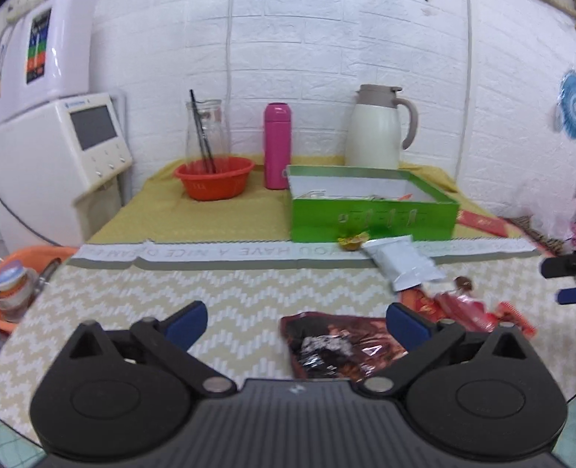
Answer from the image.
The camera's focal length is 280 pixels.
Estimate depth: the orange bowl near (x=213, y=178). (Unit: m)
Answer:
Somewhere near 0.500 metres.
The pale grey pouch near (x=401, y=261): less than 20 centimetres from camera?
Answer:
no
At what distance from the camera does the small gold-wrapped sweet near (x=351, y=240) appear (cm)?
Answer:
Its depth is about 37.5 centimetres.
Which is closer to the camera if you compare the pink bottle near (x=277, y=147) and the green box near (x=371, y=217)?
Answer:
Going with the green box.
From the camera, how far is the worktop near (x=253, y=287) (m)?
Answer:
Depth: 0.308 metres.
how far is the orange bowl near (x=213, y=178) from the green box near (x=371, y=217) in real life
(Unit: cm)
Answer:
It's about 29.7 centimetres.
